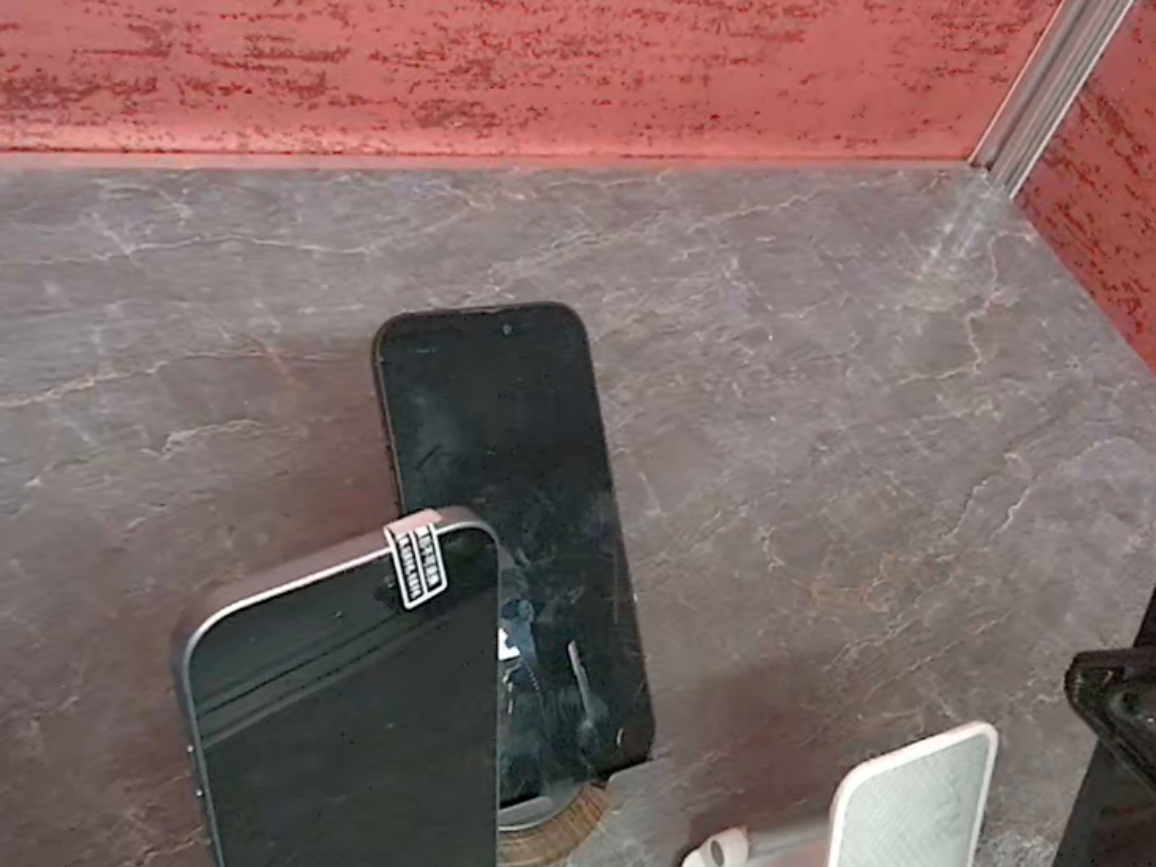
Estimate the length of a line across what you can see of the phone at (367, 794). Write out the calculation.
Actual size ≈ 7.2 cm
Edges: (207, 822), (495, 773)
Apparent size = √((495 − 207)² + (822 − 773)²) = 292 px
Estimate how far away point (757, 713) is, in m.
0.46
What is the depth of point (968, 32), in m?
0.76
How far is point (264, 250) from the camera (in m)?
0.52
